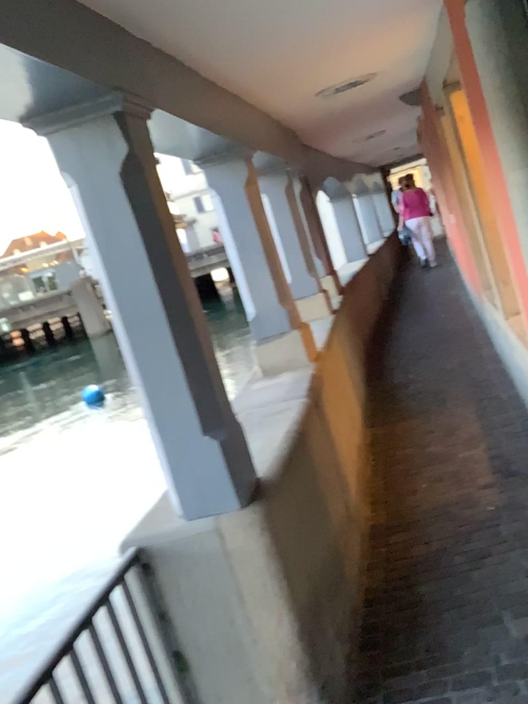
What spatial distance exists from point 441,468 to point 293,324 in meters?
1.05

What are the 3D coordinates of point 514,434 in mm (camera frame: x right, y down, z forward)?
(1309, 432, 4675)

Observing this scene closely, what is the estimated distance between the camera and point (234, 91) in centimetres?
409

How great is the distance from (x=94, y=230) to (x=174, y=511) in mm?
804

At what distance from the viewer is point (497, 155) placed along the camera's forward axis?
10.7 feet

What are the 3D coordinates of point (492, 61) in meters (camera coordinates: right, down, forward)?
(0.79, -1.01, 3.13)

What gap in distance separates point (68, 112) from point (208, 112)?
1.47 meters

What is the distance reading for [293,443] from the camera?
126 inches

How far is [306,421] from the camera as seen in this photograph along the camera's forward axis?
11.6ft

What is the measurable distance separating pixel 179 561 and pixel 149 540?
103mm

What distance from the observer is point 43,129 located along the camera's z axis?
232cm

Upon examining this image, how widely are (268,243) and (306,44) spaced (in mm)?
1293

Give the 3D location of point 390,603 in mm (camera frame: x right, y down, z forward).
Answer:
(466, 925, 3275)

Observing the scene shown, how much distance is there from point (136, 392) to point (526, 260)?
168cm

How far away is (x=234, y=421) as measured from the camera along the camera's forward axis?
2.62m

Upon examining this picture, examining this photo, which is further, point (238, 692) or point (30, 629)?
point (238, 692)

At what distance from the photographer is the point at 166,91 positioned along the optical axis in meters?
2.96

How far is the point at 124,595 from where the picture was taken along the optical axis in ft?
7.64

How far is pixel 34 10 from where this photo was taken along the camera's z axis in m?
1.78
